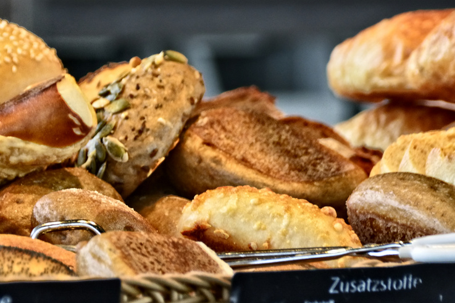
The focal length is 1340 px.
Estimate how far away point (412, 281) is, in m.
0.605
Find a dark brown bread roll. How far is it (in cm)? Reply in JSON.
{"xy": [414, 208], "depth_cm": 68.9}
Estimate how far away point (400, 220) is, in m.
0.697
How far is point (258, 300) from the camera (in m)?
0.587
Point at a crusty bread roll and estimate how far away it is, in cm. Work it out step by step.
Location: (260, 157)
Opposite edges: (178, 143), (364, 177)
Span in pixels = √((364 - 178)² + (177 - 143)²) = 189 px
Real span ≈ 11.5 cm
Depth = focal length × real span / span in pixels = 1340 × 11.5 / 189 = 81.5 cm
